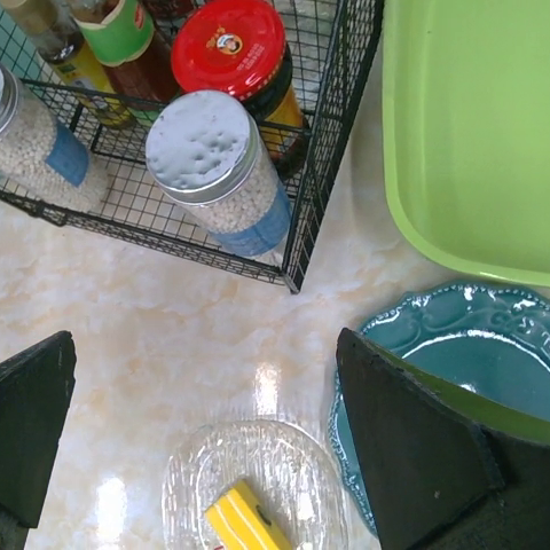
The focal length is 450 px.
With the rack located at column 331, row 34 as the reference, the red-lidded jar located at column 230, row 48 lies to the left in the picture.
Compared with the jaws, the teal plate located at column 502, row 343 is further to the right in the image.
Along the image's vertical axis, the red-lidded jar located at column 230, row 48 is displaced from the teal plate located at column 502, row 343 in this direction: up.
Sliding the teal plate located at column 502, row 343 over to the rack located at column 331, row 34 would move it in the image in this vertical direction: up.
